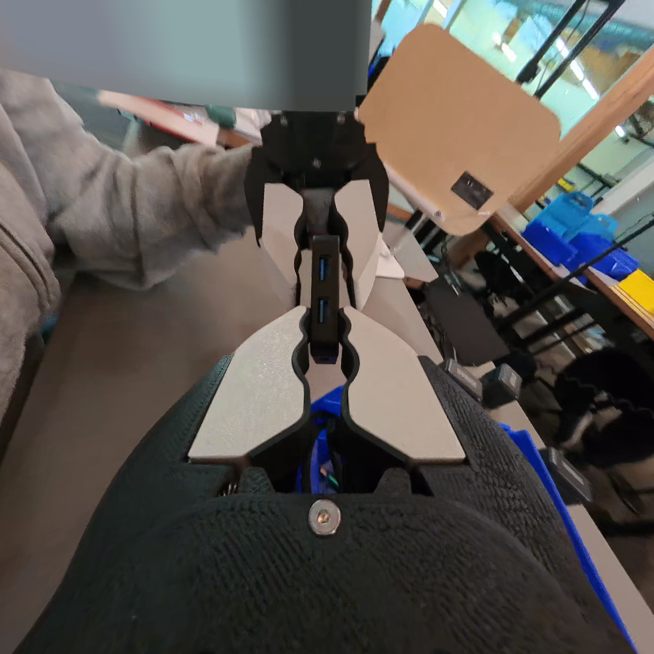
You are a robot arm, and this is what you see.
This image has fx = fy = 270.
Q: How far is the spot at (164, 144) to the spot at (619, 399) in inches?
A: around 75.9 inches
Q: Which is further off, the spot at (581, 461) or the spot at (87, 405)?
A: the spot at (581, 461)
Q: What depth does the camera see the spot at (619, 399) at in inches?
A: around 49.4 inches
Q: Work out how far the spot at (22, 101) is from the camera's viewpoint. Measure in inches.
A: around 8.5 inches
Q: How far is the spot at (419, 176) from where the picture was taken in inches?
A: around 21.6 inches
